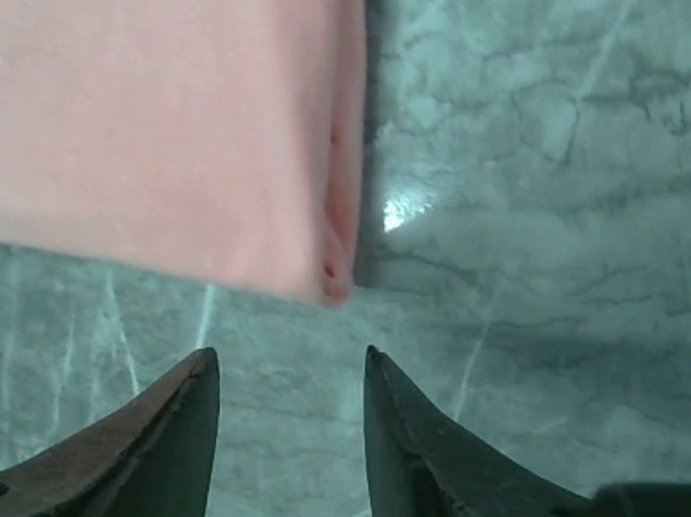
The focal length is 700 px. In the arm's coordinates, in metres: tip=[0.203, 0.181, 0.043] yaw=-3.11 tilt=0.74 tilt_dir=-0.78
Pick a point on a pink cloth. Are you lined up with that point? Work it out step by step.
Pink cloth: pixel (69, 55)
Going straight down, the gripper lands at: (364, 315)
Gap right in the picture ≈ -0.081 m
Gap up in the picture ≈ 0.062 m
Picture right, in the arm's axes = (cos(yaw), sin(yaw)) = (cos(-3.11), sin(-3.11)) = (-1.000, -0.032)
Picture up, in the arm's axes = (-sin(yaw), cos(yaw)) = (0.032, -1.000)
Move = gap right · picture right + gap up · picture up = -0.081 · (-1.000, -0.032) + 0.062 · (0.032, -1.000) = (0.083, -0.059) m
Target = tip + move = (0.203, 0.181) + (0.083, -0.059) = (0.286, 0.122) m
Length of the move = √(0.083² + (-0.059)²) = 0.102 m
Lined up (within 0.02 m)? 0.102 ≥ 0.02, so no
